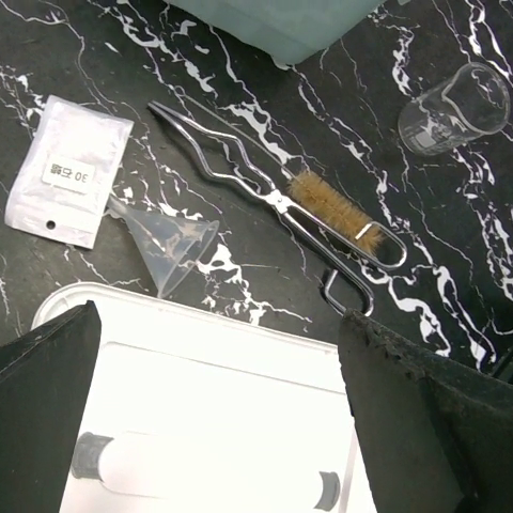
So, are my fingers currently right of the white packet @ (68, 170)?
[A] No
[B] Yes
B
Going by the photo, to move the white packet @ (68, 170) to where the funnel @ (172, 239) is, would you go right or left?
[A] right
[B] left
A
